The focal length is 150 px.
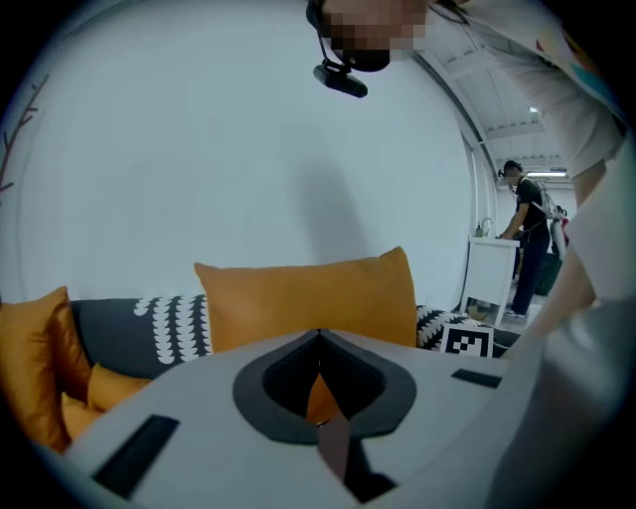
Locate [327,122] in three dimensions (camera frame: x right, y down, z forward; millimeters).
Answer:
(31, -476, 439)

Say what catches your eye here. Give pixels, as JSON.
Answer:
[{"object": "white cabinet", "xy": [491, 274]}, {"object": "person", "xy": [527, 238]}]

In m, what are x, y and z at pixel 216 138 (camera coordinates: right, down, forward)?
(-0.287, -0.324, 0.308)

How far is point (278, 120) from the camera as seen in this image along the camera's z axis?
372 millimetres

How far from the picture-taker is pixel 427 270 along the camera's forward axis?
787 millimetres

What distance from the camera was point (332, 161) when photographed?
0.46 meters

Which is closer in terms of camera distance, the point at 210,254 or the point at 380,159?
the point at 210,254

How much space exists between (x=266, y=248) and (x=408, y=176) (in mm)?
742

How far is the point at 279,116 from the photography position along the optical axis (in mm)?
371

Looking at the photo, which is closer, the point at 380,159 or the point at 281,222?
the point at 281,222

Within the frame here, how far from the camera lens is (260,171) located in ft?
1.23

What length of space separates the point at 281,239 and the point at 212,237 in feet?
0.62

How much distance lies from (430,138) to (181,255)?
4.739 ft

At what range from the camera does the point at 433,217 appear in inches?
30.12

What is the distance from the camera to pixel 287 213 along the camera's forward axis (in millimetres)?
422

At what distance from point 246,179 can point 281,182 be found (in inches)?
3.86

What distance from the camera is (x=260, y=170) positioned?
14.76 inches

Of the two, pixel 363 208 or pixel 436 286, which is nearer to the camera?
pixel 363 208
